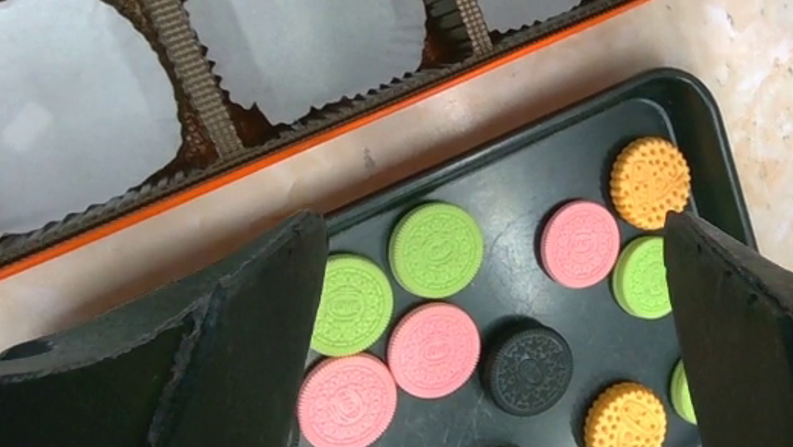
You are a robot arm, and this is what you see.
(1) If the orange cookie seen at (649, 169) is struck on the side facing away from the black cookie seen at (527, 359), which way does it get knocked from the camera's view, right or left?
Solution: Left.
(2) A card covers exactly one half of the image, left or right. Which half must it be if the orange cookie seen at (649, 169) is hidden?
Solution: Right.
(3) Would shoving the black cookie seen at (527, 359) rightward bring it closer to the middle of the picture?
Solution: No.
